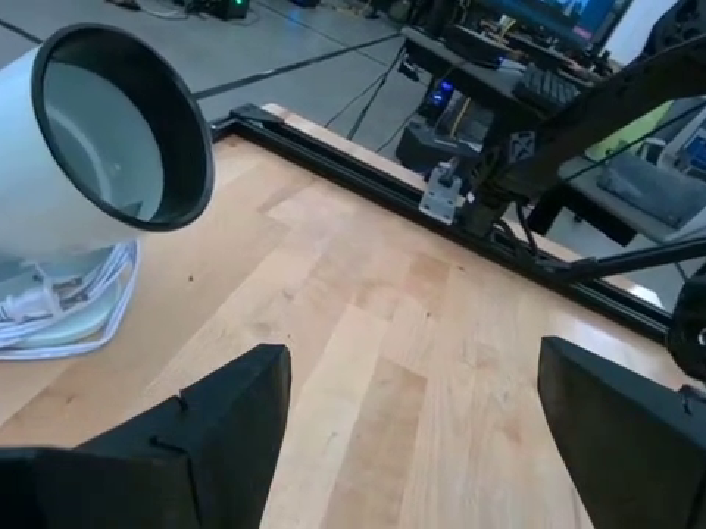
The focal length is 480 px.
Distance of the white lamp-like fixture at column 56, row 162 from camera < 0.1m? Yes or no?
No

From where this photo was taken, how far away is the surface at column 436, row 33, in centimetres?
114.9cm

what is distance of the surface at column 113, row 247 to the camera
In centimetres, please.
34.7cm

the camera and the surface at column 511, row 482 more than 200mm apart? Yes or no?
Yes

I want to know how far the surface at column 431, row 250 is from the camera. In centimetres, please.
61.0cm

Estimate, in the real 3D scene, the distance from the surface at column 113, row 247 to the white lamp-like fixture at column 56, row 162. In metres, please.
0.148m

